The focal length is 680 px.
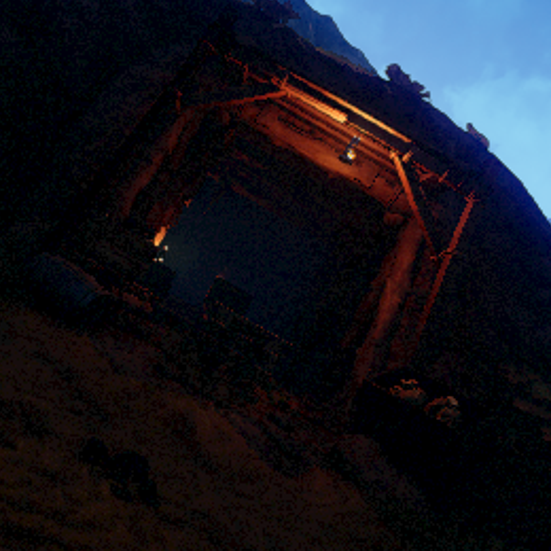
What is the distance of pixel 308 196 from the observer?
58.7 feet

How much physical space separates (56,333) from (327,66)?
10765 millimetres

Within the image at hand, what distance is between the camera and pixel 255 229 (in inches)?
983

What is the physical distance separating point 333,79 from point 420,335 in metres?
7.49

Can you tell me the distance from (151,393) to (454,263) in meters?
5.12

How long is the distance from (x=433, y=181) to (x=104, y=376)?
6.58 m

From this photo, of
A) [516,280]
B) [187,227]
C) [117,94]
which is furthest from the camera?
[187,227]

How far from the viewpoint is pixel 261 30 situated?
1557 cm

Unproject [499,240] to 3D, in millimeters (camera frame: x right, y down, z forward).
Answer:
(4510, -771, 13804)

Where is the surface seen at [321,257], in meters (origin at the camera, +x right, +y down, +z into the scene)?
(1.54, -0.72, 23.16)

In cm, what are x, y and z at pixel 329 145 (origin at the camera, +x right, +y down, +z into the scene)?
(102, -252, 1268)

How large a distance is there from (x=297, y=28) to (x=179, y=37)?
33457 mm

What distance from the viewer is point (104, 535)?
3.74 meters

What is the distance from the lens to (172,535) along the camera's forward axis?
424cm

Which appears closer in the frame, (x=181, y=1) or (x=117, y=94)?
(x=117, y=94)

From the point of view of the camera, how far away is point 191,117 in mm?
11971

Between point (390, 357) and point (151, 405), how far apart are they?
515 cm

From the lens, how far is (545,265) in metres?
14.0

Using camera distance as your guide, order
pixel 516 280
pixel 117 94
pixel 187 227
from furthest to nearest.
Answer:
pixel 187 227 → pixel 516 280 → pixel 117 94

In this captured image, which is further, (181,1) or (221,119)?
(181,1)

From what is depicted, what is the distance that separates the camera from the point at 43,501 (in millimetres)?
3690

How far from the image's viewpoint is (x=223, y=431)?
7.41 meters
